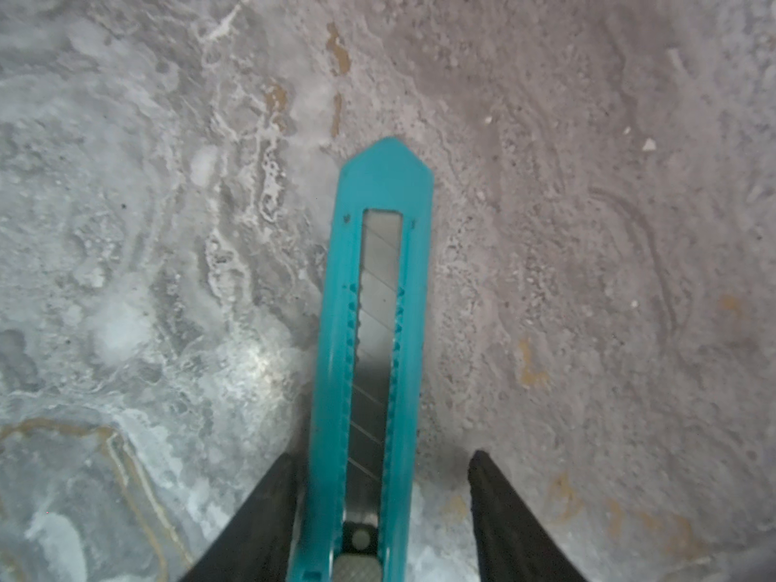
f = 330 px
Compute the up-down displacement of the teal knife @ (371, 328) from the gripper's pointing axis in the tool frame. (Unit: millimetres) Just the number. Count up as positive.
36
